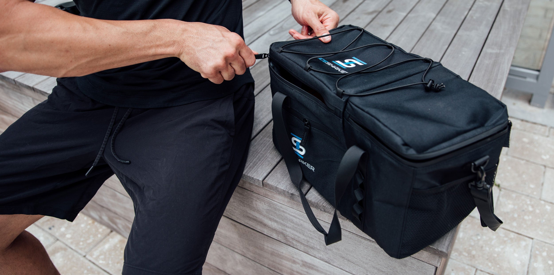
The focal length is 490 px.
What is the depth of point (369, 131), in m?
0.670
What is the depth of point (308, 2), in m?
0.951
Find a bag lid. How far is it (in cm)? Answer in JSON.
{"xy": [394, 107], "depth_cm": 67.3}
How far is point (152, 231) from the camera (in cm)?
74.1
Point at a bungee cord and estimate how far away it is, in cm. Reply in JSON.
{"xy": [342, 92], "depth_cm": 69.7}
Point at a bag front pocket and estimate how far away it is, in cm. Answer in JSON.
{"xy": [435, 213], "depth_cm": 67.9}
